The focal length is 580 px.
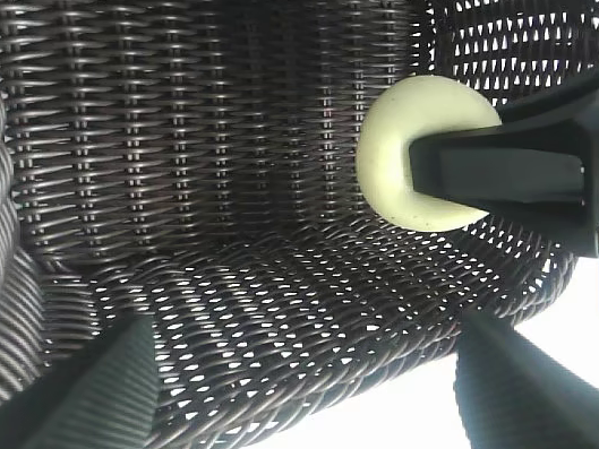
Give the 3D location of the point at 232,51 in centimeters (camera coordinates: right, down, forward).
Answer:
(-3.2, -8.2, 27.7)

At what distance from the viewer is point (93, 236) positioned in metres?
0.261

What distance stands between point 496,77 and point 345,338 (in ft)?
0.548

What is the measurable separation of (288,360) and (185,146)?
0.114 m

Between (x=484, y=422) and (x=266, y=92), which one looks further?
(x=266, y=92)

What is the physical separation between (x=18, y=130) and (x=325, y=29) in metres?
0.156

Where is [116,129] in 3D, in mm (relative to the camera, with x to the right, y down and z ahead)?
(-79, -41, 255)

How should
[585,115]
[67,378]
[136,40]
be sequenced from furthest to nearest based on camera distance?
[136,40], [585,115], [67,378]

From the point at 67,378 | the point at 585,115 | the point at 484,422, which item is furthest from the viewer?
the point at 585,115

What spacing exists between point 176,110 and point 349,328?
0.411ft

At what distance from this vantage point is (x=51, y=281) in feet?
0.821

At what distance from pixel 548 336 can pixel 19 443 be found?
548 millimetres

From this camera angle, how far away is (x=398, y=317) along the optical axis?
0.260m

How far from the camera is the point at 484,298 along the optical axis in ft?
0.928

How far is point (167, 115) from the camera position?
266 millimetres

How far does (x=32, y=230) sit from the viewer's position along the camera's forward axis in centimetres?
24.6

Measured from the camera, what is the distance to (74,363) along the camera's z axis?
0.088m

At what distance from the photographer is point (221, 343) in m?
0.231

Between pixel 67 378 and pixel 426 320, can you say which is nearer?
pixel 67 378

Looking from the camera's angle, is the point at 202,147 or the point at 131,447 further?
the point at 202,147

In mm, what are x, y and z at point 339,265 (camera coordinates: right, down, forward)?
(20, 21, 298)

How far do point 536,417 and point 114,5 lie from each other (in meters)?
0.220

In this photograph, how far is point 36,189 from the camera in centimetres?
24.3
